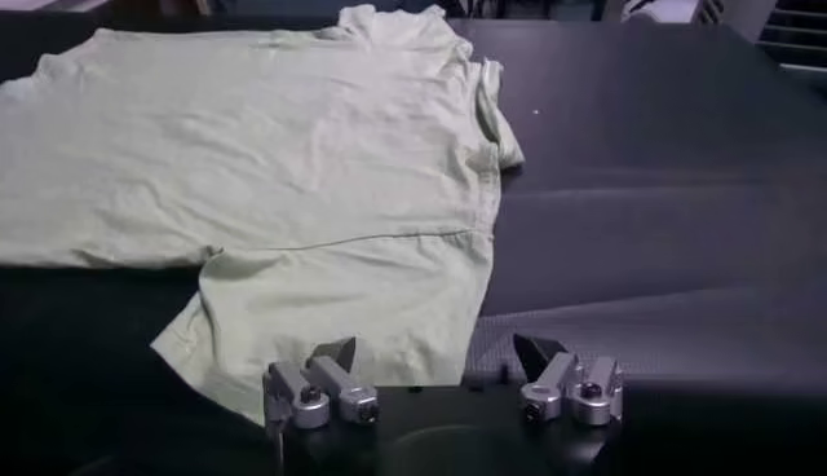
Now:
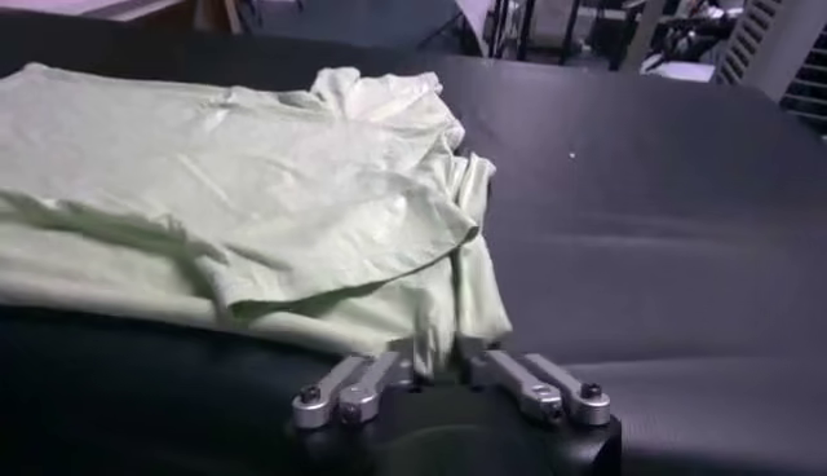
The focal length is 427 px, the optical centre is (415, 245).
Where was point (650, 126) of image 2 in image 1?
[622, 77]
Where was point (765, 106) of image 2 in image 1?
[740, 47]
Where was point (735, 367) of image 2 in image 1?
[697, 311]
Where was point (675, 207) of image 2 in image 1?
[644, 160]
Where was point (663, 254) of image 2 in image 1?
[632, 208]
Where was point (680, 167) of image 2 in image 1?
[651, 118]
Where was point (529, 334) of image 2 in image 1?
[500, 297]
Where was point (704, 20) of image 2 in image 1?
out of view
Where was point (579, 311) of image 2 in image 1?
[549, 270]
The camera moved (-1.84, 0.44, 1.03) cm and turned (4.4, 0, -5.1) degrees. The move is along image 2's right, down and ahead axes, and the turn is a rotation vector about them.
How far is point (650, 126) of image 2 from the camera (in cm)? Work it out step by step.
Match in image 1: (622, 77)
Lens distortion: small
With the camera's turn undone = (622, 77) rotated by (-4.4, 0, 5.1) degrees = (629, 132)
Parallax in x = 629 - 650 = -21 px
Pixels from centre = 629 - 415 = 214 px
Depth = (focal length * move right - pixels from centre * move ahead) / parallax = (427 * (-1.84) - 214 * 1.03) / (-21) = (-785.68 - 220.42) / (-21) = -1006.1 / (-21) = 47.9 cm
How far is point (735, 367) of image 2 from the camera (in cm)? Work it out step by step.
Match in image 1: (697, 311)
Lens distortion: small
With the camera's turn undone = (697, 311) rotated by (-4.4, 0, 5.1) degrees = (693, 370)
Parallax in x = 693 - 735 = -42 px
Pixels from centre = 693 - 415 = 278 px
Depth = (focal length * move right - pixels from centre * move ahead) / parallax = (427 * (-1.84) - 278 * 1.03) / (-42) = (-785.68 - 286.34) / (-42) = -1072.02 / (-42) = 25.5 cm
